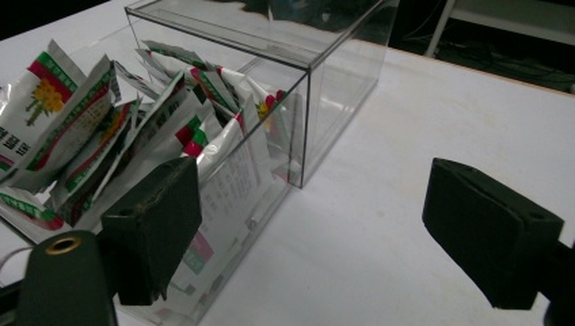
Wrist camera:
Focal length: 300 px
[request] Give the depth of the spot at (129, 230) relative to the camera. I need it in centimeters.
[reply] 6.1 cm.
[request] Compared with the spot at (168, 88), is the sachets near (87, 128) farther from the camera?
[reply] Yes.
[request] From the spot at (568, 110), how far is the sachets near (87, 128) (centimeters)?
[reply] 45.1 cm.
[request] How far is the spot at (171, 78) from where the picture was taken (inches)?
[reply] 8.3 in.
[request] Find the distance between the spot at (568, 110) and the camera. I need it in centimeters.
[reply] 32.3 cm.
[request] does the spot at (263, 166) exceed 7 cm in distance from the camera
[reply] Yes.
